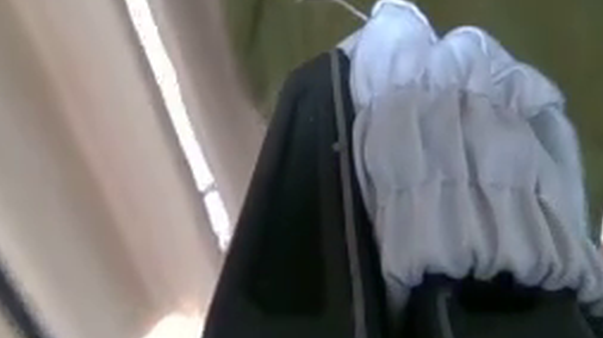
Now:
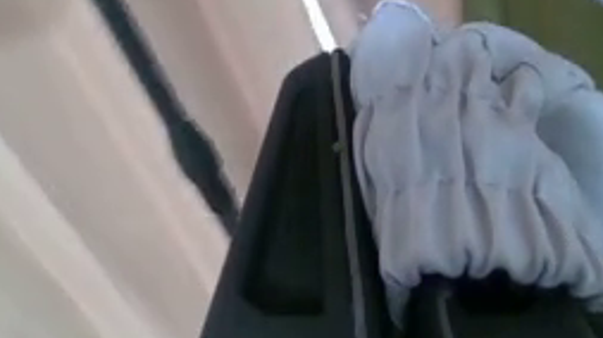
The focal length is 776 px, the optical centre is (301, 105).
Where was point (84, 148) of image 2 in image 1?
out of view
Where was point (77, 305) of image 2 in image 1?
out of view
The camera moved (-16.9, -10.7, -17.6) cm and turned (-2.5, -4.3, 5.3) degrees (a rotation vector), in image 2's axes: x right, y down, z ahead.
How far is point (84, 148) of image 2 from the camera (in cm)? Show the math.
Match in image 1: out of view, so can't triangulate
Estimated depth ≈ 83.1 cm
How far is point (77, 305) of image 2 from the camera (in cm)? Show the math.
Match in image 1: out of view, so can't triangulate
Estimated depth ≈ 101.8 cm
